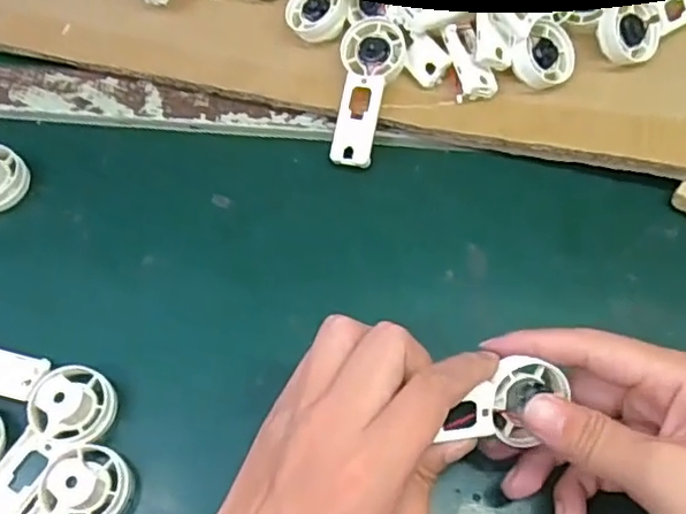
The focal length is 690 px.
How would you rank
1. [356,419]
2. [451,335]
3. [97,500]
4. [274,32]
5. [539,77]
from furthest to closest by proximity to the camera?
[274,32] > [539,77] > [451,335] > [97,500] > [356,419]

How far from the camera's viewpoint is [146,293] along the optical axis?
394 millimetres

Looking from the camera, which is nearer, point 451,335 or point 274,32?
point 451,335

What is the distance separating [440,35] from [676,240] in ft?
0.630

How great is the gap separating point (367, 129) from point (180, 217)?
0.125 meters

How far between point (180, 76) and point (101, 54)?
0.058 metres

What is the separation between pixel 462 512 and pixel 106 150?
0.299 meters

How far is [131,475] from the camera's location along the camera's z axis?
1.150 ft

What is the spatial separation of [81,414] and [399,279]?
0.181m

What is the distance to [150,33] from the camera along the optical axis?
480mm

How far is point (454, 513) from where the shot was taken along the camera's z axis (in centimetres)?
33.4

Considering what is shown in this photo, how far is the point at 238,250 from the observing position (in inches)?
15.98

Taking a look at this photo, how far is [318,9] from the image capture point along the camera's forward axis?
1.473 feet

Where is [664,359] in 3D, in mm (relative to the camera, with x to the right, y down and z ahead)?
(134, 43, 279)

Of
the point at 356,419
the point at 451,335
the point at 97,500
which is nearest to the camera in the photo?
the point at 356,419

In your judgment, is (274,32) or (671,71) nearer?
(671,71)

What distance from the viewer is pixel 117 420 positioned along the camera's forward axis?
0.366m

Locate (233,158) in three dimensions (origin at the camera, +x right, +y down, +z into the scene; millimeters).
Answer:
(-68, -62, 432)

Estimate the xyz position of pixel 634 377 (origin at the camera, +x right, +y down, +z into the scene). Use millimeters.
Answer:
(123, 51, 283)

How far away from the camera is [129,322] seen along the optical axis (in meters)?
0.385

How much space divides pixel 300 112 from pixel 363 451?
0.254 meters

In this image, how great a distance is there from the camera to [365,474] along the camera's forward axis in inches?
10.05

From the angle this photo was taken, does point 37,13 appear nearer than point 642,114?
No
